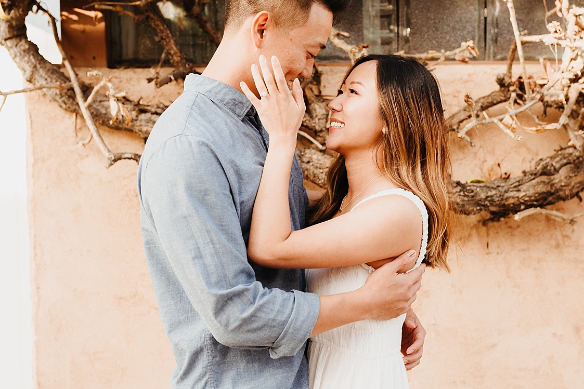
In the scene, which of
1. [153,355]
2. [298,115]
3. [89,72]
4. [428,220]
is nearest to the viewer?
[298,115]

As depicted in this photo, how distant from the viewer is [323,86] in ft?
9.88

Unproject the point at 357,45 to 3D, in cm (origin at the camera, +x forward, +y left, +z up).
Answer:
(308, -35, 81)

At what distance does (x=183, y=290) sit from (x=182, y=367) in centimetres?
22

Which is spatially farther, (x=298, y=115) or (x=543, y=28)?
(x=543, y=28)

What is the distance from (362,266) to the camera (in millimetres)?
1719

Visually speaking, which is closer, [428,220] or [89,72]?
[428,220]

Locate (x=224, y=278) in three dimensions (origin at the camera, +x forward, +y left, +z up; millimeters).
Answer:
(1325, 157, -195)

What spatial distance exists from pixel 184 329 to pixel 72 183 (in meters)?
1.78

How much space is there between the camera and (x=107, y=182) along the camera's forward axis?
9.96ft

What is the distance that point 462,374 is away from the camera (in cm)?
304

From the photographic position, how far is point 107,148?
8.90ft

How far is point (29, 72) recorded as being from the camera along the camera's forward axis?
279 cm

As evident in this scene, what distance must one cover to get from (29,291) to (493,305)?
2.70 metres

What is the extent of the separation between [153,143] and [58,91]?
164cm

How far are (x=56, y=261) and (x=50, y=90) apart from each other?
90 cm

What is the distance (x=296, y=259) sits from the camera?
1469mm

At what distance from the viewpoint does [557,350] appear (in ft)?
9.91

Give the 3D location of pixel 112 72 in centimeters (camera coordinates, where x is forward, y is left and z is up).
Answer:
(303, 95, 64)

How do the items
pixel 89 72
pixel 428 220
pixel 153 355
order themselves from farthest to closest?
pixel 153 355
pixel 89 72
pixel 428 220

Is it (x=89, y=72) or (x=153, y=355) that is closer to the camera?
(x=89, y=72)

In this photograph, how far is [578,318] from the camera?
9.89 feet

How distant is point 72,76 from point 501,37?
228 cm
